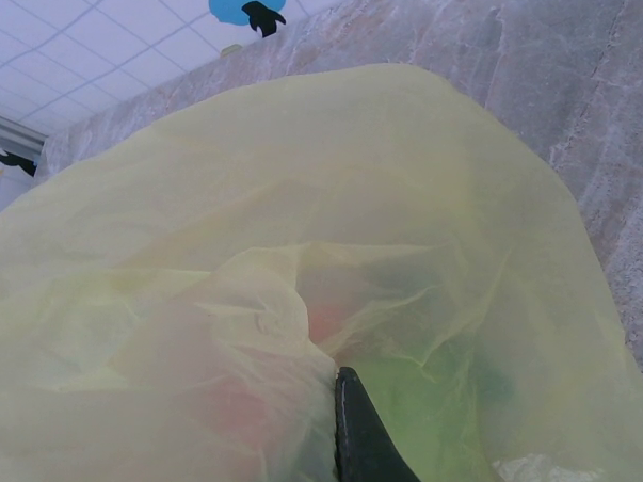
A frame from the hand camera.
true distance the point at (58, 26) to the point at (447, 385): 56.7 cm
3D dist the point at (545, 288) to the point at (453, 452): 10.0 cm
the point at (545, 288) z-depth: 22.6 cm
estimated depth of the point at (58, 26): 48.7 cm
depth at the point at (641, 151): 21.2 cm
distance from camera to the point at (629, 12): 23.4 cm
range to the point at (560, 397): 20.6 cm
